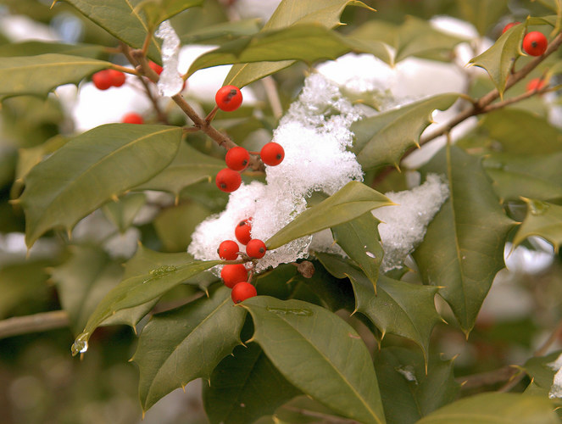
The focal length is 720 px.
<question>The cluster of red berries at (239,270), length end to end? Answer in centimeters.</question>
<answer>2.5</answer>
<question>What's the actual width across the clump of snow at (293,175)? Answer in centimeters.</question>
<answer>3.7</answer>
